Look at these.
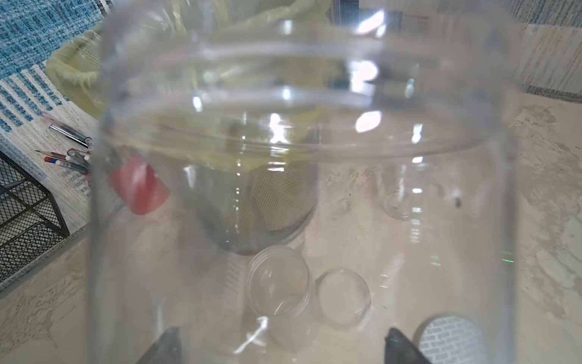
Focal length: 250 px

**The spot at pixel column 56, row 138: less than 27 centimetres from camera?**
nope

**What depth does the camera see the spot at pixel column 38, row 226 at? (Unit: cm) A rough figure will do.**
I'd say 44 centimetres.

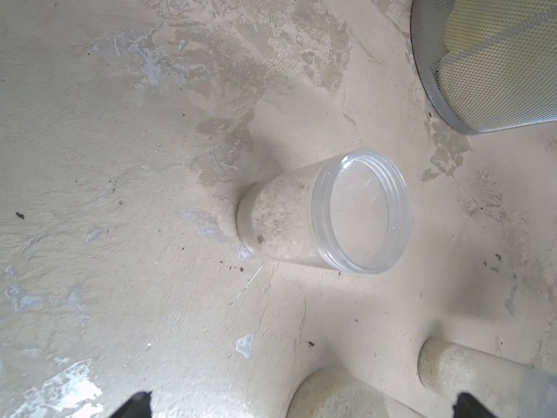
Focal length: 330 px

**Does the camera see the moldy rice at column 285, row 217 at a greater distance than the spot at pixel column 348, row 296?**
nope

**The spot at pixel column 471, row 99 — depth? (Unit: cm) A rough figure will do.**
Around 35 centimetres.

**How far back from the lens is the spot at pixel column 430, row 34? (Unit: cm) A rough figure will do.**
It's 36 centimetres away.

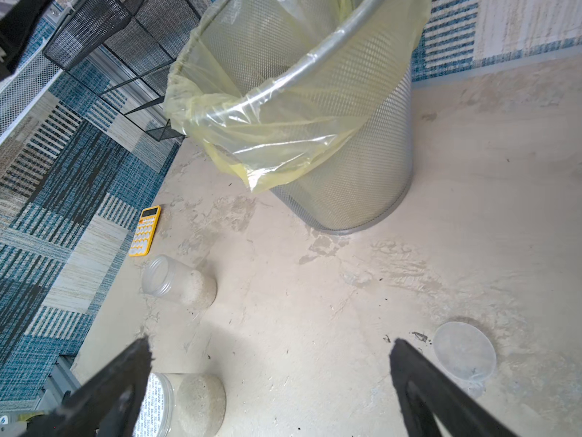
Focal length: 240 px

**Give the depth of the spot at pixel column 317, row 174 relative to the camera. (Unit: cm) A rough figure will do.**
It's roughly 27 centimetres from the lens.

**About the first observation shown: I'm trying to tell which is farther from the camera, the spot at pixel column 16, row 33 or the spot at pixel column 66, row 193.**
The spot at pixel column 66, row 193 is farther.

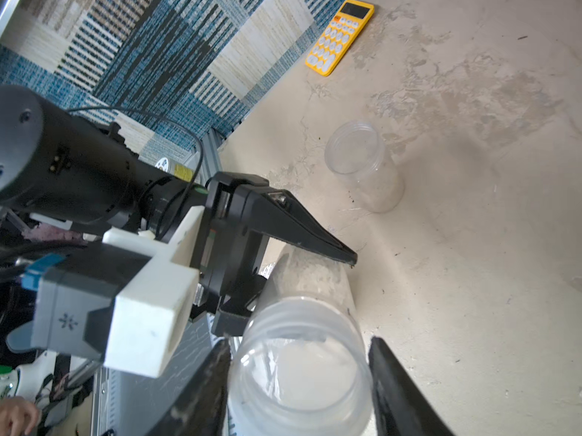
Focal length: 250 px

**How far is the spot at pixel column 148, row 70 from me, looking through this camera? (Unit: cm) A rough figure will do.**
The camera is 56 centimetres from the spot at pixel column 148, row 70.

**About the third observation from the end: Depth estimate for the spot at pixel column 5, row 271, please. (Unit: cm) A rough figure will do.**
Roughly 20 centimetres from the viewpoint.

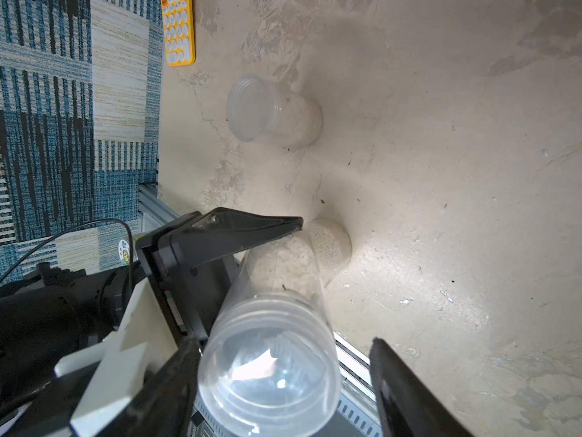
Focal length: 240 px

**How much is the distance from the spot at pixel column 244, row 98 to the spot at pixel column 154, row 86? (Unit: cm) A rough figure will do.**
I'd say 48 centimetres.

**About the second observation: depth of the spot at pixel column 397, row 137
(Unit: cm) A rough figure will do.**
Estimated at 35 centimetres.

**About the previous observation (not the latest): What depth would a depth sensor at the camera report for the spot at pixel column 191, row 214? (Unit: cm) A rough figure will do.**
15 centimetres.

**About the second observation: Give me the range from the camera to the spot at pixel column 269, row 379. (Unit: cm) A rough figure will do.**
It's 28 centimetres away.

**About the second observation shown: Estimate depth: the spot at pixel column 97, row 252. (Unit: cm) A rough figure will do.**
Around 22 centimetres.

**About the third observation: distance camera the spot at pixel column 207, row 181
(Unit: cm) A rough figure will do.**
Estimated at 66 centimetres.

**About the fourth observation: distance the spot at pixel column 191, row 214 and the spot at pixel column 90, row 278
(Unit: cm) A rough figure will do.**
7 centimetres

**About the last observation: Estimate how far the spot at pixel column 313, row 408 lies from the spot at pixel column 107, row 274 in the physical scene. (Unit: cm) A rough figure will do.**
Roughly 19 centimetres.

